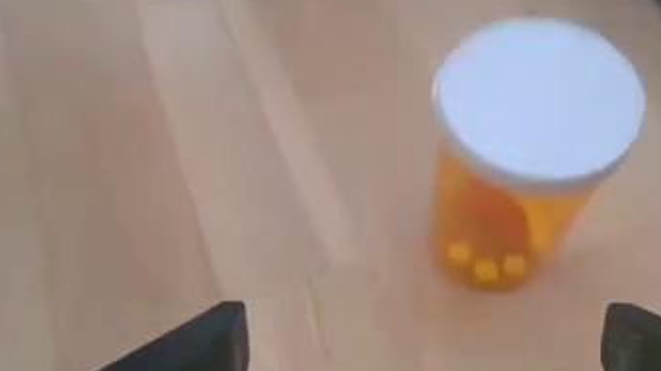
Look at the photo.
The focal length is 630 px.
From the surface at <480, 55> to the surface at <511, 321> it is 3.1 inches.
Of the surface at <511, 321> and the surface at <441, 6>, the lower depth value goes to the surface at <511, 321>.
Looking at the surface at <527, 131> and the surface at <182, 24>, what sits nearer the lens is the surface at <527, 131>.
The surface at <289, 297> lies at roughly 7.4 inches from the camera.
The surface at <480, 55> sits 5.9 inches from the camera.
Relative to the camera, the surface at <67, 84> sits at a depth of 9.4 inches.
